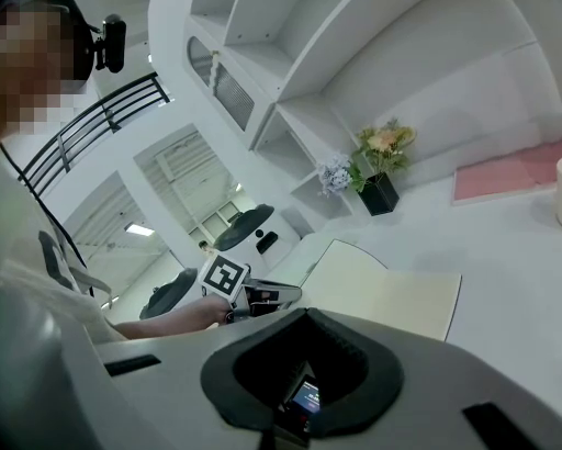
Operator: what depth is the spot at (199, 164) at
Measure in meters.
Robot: Approximately 2.984 m.
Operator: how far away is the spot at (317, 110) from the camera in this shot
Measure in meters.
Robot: Roughly 0.528 m.
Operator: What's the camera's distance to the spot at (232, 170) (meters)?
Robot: Approximately 1.762 m.
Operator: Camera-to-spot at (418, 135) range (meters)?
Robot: About 0.395 m from the camera.
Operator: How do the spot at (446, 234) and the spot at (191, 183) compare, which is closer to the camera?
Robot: Closer: the spot at (446, 234)
